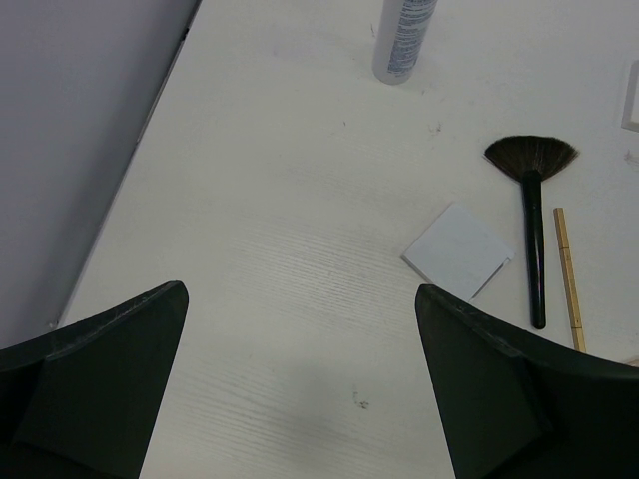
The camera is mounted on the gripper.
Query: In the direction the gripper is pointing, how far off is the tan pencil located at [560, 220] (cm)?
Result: 17.1 centimeters
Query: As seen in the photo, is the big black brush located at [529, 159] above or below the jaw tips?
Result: Above
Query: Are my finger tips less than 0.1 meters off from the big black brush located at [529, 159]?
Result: No
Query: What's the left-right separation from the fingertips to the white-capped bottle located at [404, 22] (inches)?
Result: 3.1 inches right
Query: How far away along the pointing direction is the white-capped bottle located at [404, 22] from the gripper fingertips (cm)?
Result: 26.6 centimeters
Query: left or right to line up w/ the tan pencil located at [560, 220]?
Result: Right
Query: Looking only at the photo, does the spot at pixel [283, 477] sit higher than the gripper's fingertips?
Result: No
